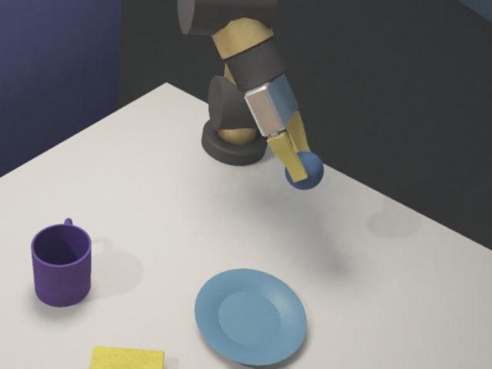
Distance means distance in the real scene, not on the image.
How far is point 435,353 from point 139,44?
2.340m

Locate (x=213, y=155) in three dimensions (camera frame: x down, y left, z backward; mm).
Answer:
(-56, 63, -1057)

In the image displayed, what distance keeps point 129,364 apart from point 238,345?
153 mm

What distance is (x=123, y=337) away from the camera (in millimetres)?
741

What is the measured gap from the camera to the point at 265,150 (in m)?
1.091

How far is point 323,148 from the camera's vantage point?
2.404 meters

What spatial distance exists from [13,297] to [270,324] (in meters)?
0.362

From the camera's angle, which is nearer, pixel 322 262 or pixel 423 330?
pixel 423 330

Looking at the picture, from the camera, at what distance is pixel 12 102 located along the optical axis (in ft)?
3.505

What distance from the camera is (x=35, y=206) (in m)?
0.886

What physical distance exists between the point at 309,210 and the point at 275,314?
0.252 meters

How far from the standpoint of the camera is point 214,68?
2743 millimetres

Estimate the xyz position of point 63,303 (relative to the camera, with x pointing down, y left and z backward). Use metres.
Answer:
(0.163, 0.250, -0.752)

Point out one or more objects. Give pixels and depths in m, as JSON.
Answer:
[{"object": "mug", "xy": [61, 251], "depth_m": 0.789}, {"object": "plate", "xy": [250, 317], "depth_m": 0.800}]

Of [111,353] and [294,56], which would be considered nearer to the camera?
[111,353]

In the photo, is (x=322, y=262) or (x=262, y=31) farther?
(x=322, y=262)

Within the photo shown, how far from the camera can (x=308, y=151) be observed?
2.596ft

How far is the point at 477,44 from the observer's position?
3646mm
